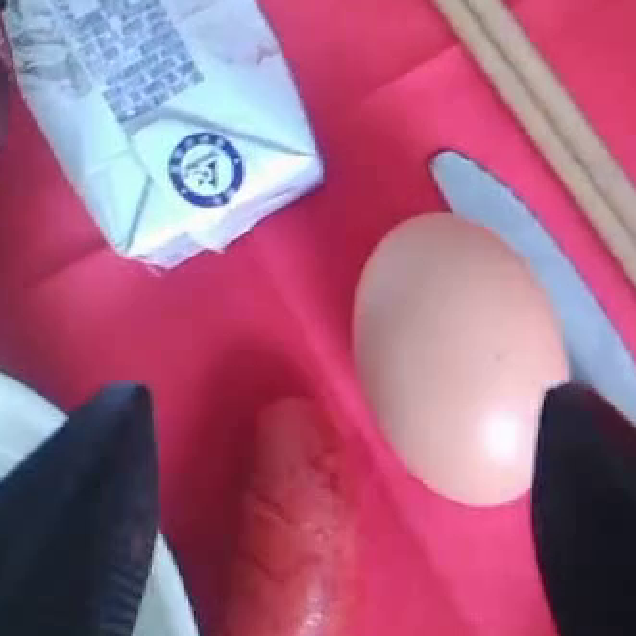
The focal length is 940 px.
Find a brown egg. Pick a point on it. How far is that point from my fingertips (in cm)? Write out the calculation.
Where the fingertips would meet: pixel (354, 456), depth ≈ 12.0 cm
Brown egg: pixel (458, 346), depth ≈ 17.9 cm
Ahead = object depth − fingertip depth = 17.9 − 12.0 = 5.9 cm
Right of the fingertips ≈ 2.0 cm
Down from the fingertips ≈ -0.4 cm
Distance = √(ahead² + right² + down²) = √(5.9² + 2.0² + (-0.4)²) = 6.2 cm
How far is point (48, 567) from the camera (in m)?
0.08
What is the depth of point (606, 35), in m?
0.21
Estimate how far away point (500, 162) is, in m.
0.22
